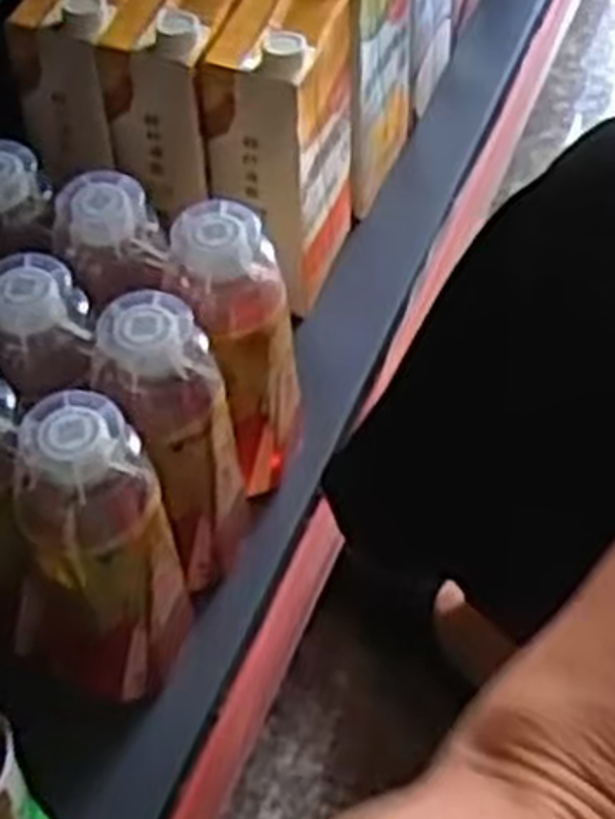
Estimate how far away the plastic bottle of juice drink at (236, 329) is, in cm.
70.0
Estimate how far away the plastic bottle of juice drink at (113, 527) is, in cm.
61.8
